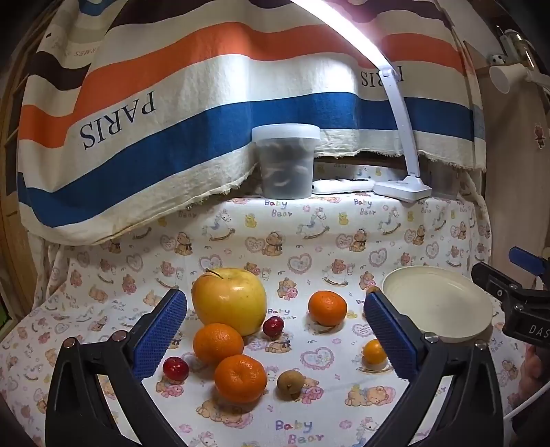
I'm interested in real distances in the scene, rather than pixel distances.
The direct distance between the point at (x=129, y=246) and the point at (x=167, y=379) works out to 21.9 cm.
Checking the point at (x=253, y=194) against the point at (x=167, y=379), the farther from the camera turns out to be the point at (x=253, y=194).
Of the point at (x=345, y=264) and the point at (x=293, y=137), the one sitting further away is the point at (x=345, y=264).
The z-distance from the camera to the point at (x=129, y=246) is 28.3 cm.
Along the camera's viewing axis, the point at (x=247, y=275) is 24.2 cm out.
